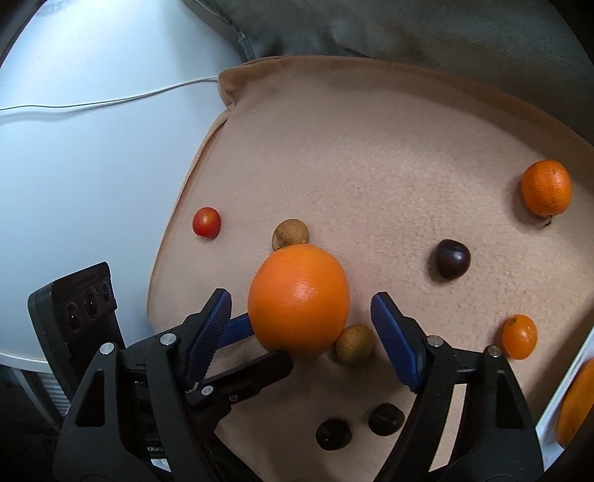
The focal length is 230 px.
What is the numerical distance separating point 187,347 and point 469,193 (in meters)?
0.17

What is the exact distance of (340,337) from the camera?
0.425 ft

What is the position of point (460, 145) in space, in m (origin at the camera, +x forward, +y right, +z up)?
(0.115, 0.108, 0.059)

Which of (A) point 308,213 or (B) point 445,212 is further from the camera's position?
(A) point 308,213

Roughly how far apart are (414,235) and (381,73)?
0.14 m

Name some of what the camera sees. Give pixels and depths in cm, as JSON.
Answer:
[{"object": "dark round fruit", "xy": [452, 264], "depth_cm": 10.2}]

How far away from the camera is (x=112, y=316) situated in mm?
118

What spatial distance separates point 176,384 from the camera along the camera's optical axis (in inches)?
2.02

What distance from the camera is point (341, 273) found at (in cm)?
13.4

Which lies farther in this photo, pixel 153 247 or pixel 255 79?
pixel 153 247

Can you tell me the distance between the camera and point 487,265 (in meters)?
0.10

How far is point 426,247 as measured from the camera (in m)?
0.12

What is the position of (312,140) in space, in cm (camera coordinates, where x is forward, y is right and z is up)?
(18.3, 1.2, 8.0)

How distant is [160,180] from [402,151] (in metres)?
0.27

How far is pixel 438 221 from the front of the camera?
0.12 metres

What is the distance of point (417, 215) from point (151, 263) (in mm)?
342

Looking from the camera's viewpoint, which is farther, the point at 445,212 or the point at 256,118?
the point at 256,118

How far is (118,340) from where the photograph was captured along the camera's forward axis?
11.4 cm
